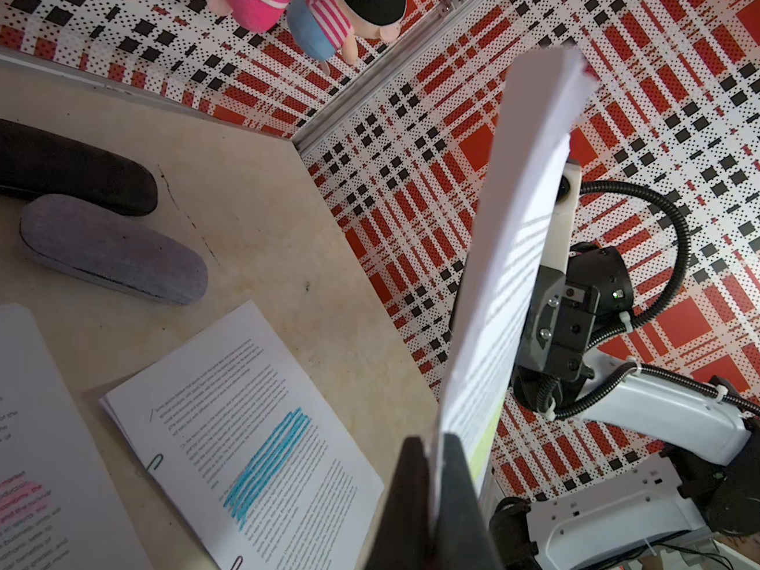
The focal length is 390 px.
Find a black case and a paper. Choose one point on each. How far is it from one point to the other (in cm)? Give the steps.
Black case: at (11, 158), depth: about 32.8 cm
Paper: at (226, 421), depth: about 40.2 cm
Difference in the image plane: about 28.0 cm
Depth difference = 40.2 - 32.8 = 7.4 cm
Straight-line distance = sqrt(difference in the image plane^2 + depth difference^2) = sqrt(28.0^2 + 7.4^2) = 29.0 cm
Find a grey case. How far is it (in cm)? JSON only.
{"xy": [76, 237], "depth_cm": 33.5}
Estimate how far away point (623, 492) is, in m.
0.460
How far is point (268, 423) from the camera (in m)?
0.442
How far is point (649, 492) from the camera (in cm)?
44.3
